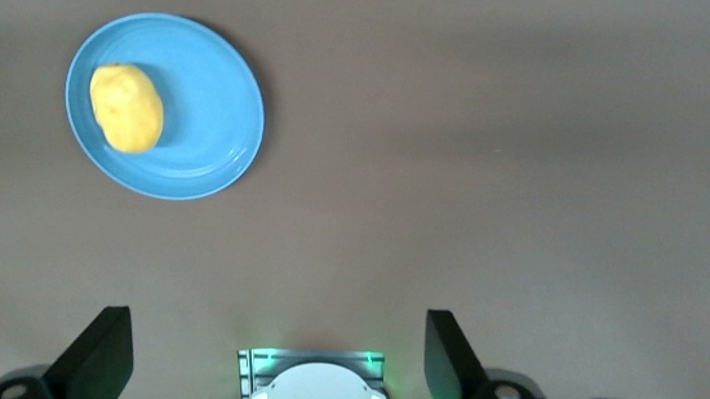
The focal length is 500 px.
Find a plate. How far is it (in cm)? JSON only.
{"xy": [212, 124], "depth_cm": 51.8}
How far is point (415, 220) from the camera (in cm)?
55.9
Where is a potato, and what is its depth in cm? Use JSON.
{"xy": [127, 109], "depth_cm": 46.4}
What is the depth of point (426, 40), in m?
0.48
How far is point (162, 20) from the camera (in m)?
0.47
